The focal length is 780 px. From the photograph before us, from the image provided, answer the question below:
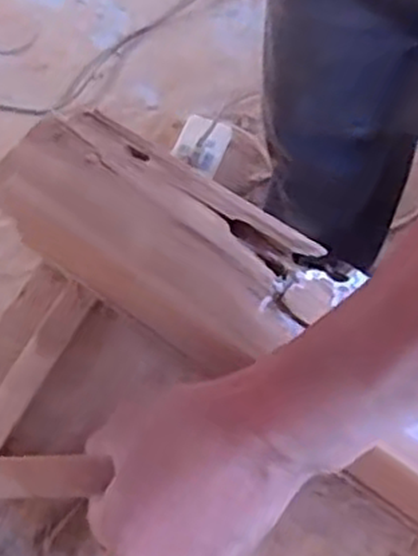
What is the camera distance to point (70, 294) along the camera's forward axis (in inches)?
18.98

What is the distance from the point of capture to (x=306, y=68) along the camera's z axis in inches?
28.65

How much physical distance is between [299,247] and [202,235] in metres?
0.053

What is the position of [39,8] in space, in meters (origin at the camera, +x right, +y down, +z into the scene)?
(-0.314, -0.499, 1.407)

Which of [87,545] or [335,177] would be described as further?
[335,177]

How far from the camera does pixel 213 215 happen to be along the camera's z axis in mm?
429

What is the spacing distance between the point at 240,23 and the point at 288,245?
1128 millimetres

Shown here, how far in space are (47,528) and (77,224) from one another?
0.174m

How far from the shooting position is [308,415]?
32.5 centimetres

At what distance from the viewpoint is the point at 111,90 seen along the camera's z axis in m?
1.373

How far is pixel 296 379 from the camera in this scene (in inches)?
12.99

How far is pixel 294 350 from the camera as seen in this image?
1.121 feet

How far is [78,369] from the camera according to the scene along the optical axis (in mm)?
468

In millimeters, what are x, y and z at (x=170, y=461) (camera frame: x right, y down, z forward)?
(-18, 84, 356)

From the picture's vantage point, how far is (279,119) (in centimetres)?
79.4

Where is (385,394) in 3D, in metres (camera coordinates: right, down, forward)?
(0.067, 0.045, 0.316)

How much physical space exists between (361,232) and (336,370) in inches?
27.69

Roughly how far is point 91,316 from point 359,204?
0.580 metres
